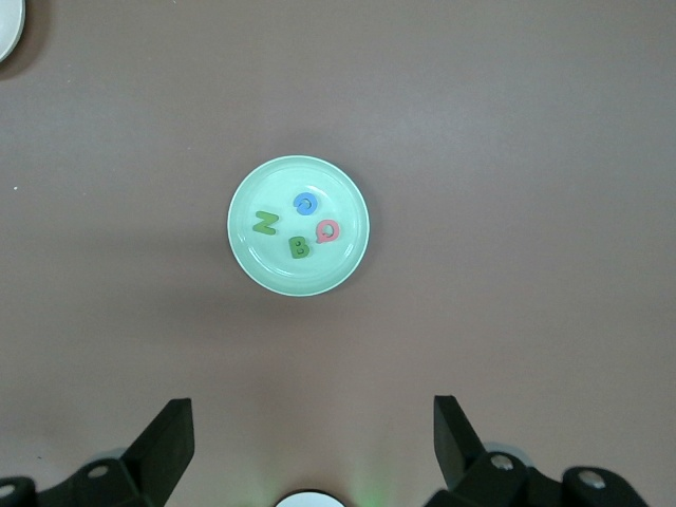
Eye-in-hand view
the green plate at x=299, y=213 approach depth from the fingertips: 0.44 m
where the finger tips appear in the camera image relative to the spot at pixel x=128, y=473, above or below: above
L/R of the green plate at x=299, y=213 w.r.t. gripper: left
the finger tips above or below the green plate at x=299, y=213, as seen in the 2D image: below
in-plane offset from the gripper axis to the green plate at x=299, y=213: 0.04 m left and 0.07 m up
